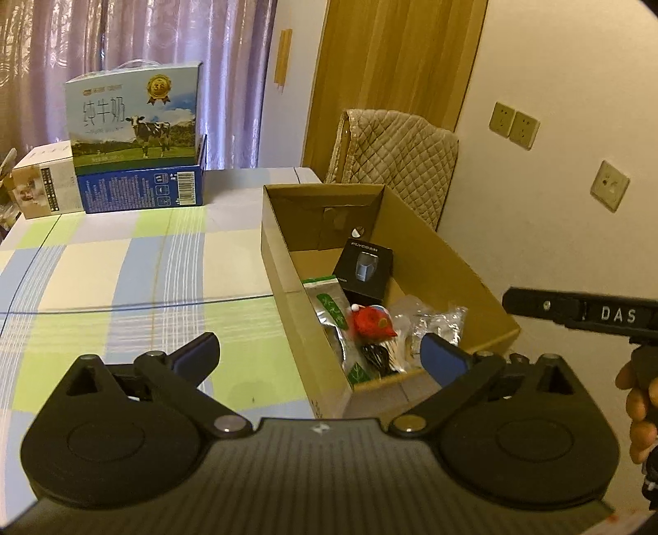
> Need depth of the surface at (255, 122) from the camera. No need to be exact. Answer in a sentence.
The estimated depth of the surface at (255, 122) from the camera is 1455 mm.
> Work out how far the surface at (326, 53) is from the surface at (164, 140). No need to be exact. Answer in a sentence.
Taking depth into account, the surface at (326, 53) and the surface at (164, 140) are 453 mm apart.
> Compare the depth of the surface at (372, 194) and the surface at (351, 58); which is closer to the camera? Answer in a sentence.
Comparing how far the surface at (372, 194) and the surface at (351, 58) are from the camera, the nearer is the surface at (372, 194).
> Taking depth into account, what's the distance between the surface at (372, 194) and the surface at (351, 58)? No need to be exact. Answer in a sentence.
Between the surface at (372, 194) and the surface at (351, 58), the distance is 444 mm.
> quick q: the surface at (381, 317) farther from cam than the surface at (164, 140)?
Nope
